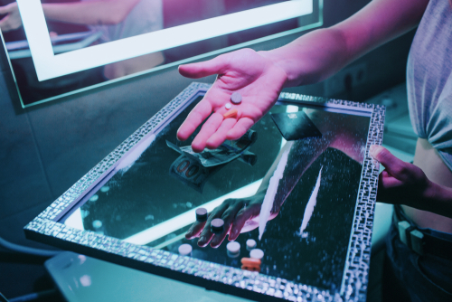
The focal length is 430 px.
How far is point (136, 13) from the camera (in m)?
0.804
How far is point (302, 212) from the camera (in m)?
0.517
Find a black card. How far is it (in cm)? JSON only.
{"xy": [296, 126], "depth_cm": 68.7}
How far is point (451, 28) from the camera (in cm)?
68.8
